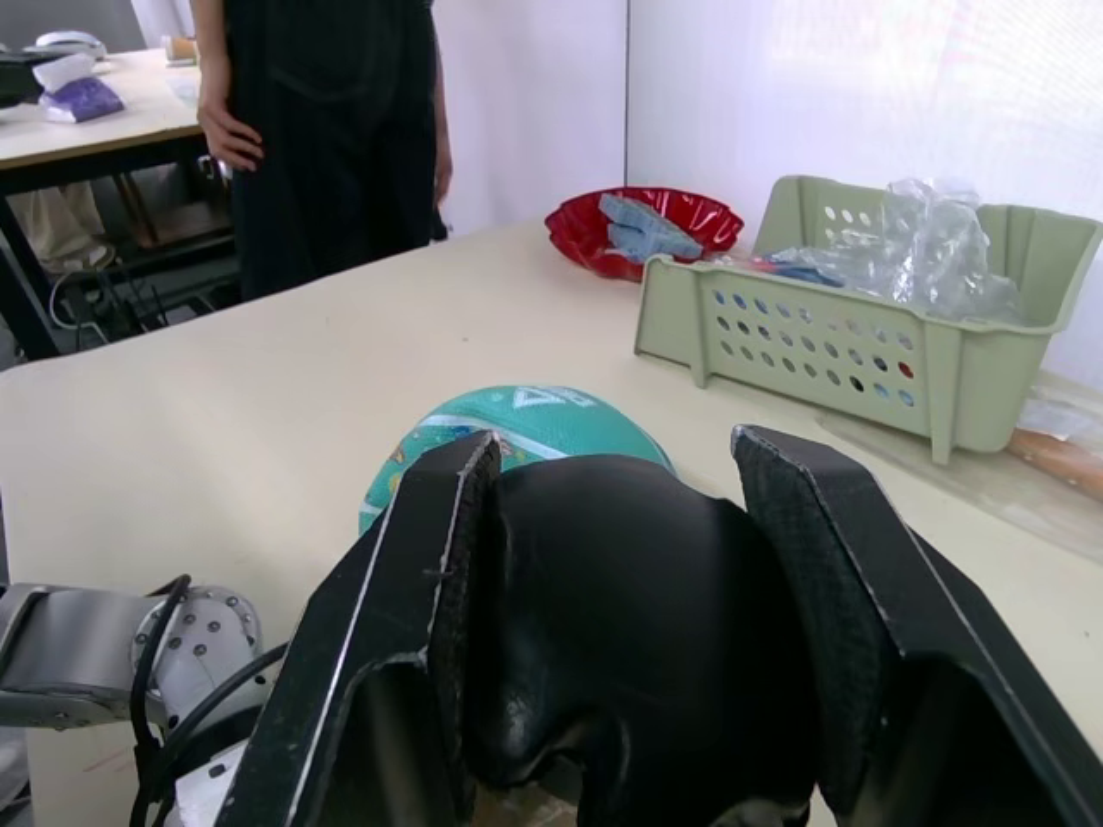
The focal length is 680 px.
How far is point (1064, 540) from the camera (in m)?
0.43
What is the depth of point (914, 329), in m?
0.47
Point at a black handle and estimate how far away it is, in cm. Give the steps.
Location: (612, 629)
Opposite edges: (473, 640), (803, 640)
Apparent span = 803 - 473 = 330 px
True span: about 3.5 cm
Depth = focal length * true span / apparent span = 680 * 3.5 / 330 = 7.2 cm
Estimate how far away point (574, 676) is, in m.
0.06
